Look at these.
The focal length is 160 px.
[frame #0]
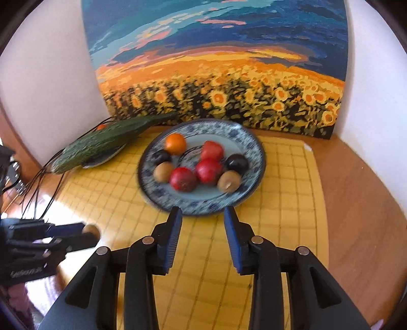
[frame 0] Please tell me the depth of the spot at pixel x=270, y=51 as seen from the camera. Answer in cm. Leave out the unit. 16.0
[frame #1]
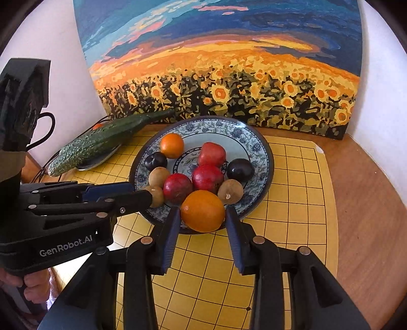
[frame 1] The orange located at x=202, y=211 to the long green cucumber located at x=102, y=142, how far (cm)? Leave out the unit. 20.7
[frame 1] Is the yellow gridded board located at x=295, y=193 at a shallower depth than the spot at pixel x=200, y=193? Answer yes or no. no
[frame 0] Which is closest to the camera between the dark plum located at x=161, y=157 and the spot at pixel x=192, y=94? dark plum located at x=161, y=157
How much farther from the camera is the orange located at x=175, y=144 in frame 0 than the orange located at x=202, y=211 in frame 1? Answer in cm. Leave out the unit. 10.4
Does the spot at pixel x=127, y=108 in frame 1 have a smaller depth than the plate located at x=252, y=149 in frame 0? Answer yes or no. no
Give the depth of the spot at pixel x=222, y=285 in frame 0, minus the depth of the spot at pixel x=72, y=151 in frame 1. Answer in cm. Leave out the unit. -8.7
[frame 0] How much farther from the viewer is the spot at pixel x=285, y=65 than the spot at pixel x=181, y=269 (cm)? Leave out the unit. 3.3
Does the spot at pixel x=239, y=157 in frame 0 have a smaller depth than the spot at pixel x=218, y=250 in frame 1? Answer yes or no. no
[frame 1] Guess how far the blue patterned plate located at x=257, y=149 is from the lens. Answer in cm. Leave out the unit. 18.4
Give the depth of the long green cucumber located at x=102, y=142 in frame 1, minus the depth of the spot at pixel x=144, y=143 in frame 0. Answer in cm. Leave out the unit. -6.5
